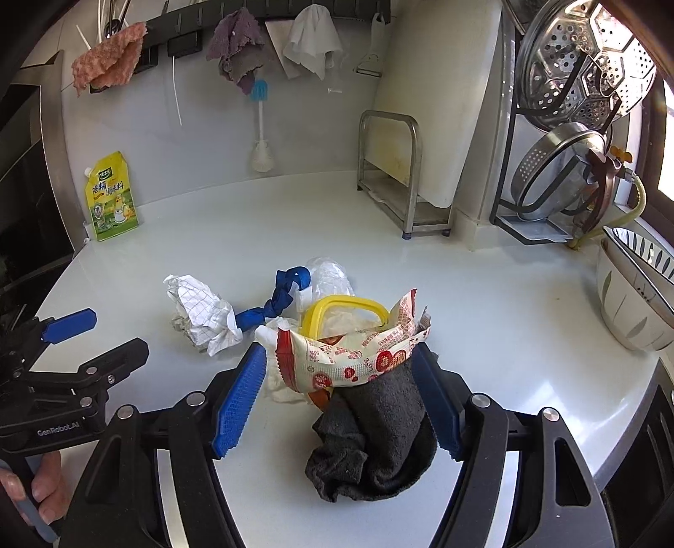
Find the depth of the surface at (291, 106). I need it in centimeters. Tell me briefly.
It's about 37.9 cm away.

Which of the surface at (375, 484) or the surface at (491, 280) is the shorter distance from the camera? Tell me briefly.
That's the surface at (375, 484).

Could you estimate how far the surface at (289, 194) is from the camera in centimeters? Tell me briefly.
Approximately 48.1 cm.

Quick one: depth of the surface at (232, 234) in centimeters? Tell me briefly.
The depth is 36.1 cm.

